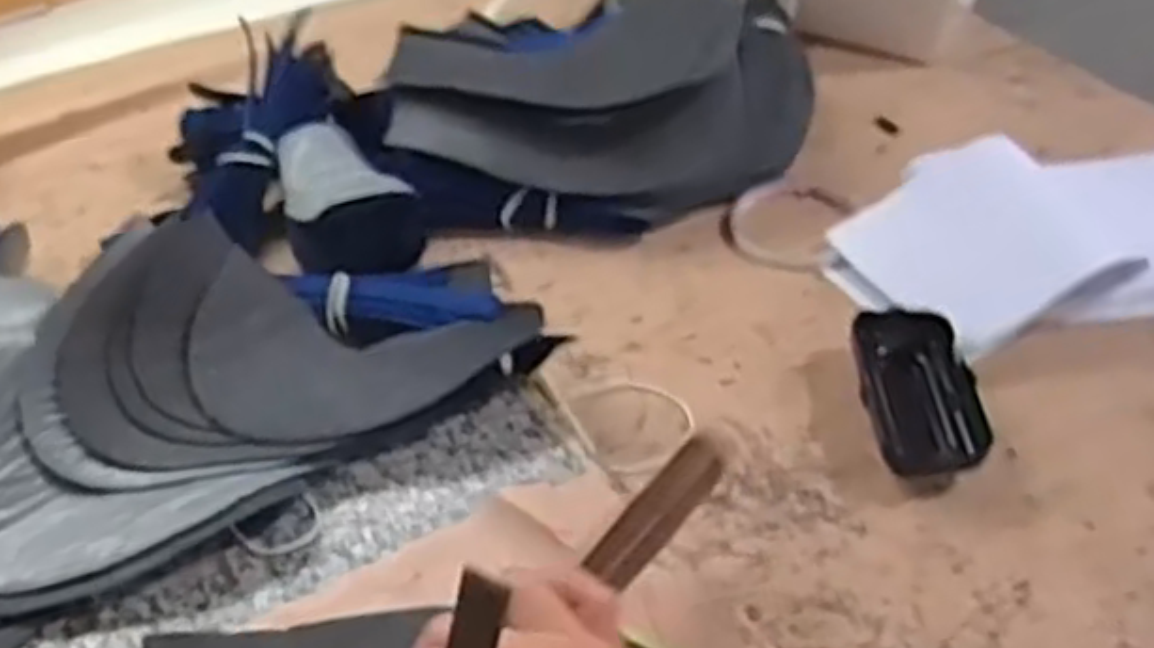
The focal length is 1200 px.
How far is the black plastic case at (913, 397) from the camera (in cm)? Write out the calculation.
Opposite edges: (892, 308), (948, 482)
True span ≈ 9.6 cm
Apparent span = √((948 - 892)² + (482 - 308)²) = 183 px
Depth = focal length · true span / apparent span = 1200 · 9.6 / 183 = 63.0 cm
